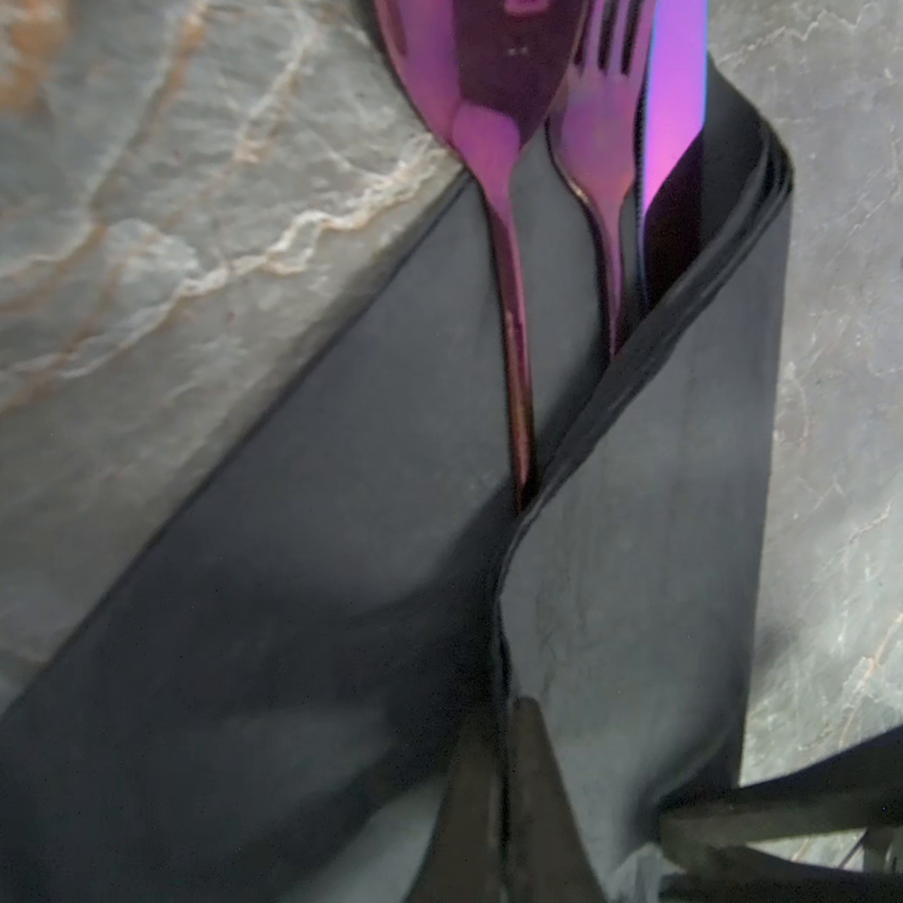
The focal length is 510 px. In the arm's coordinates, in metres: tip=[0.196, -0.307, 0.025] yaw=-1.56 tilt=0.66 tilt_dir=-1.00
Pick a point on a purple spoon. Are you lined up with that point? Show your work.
Purple spoon: at (481, 58)
Spot straight below the gripper: (455, 702)
Error right in the image ~ 0.002 m
Error up in the image ~ 0.111 m
Image right, in the arm's axes = (cos(yaw), sin(yaw)) = (cos(-1.56), sin(-1.56)) = (0.011, -1.000)
Image up, in the arm's axes = (-sin(yaw), cos(yaw)) = (1.000, 0.011)
Move = error right * image right + error up * image up = 0.002 * (0.011, -1.000) + 0.111 * (1.000, 0.011) = (0.111, -0.001) m
Target = tip + move = (0.196, -0.307) + (0.111, -0.001) = (0.307, -0.308) m
Distance to move = sqrt(0.111**2 + (-0.001)**2) = 0.111 m
Lined up (within 0.02 m)? 0.111 >= 0.02, so no
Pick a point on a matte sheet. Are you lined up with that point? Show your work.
Matte sheet: at (250, 700)
Spot straight below the gripper: (455, 702)
Error right in the image ~ -0.038 m
Error up in the image ~ 0.016 m
Image right, in the arm's axes = (cos(yaw), sin(yaw)) = (cos(-1.56), sin(-1.56)) = (0.011, -1.000)
Image up, in the arm's axes = (-sin(yaw), cos(yaw)) = (1.000, 0.011)
Move = error right * image right + error up * image up = -0.038 * (0.011, -1.000) + 0.016 * (1.000, 0.011) = (0.016, 0.038) m
Target = tip + move = (0.196, -0.307) + (0.016, 0.038) = (0.212, -0.269) m
Distance to move = sqrt(0.016**2 + 0.038**2) = 0.041 m
Lined up (within 0.02 m)? 0.041 >= 0.02, so no
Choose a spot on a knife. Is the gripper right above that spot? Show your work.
Knife: at (672, 120)
Spot straight below the gripper: (455, 702)
Error right in the image ~ 0.046 m
Error up in the image ~ 0.111 m
Image right, in the arm's axes = (cos(yaw), sin(yaw)) = (cos(-1.56), sin(-1.56)) = (0.011, -1.000)
Image up, in the arm's axes = (-sin(yaw), cos(yaw)) = (1.000, 0.011)
Move = error right * image right + error up * image up = 0.046 * (0.011, -1.000) + 0.111 * (1.000, 0.011) = (0.112, -0.045) m
Target = tip + move = (0.196, -0.307) + (0.112, -0.045) = (0.308, -0.352) m
Distance to move = sqrt(0.112**2 + (-0.045)**2) = 0.121 m
Lined up (within 0.02 m)? 0.121 >= 0.02, so no
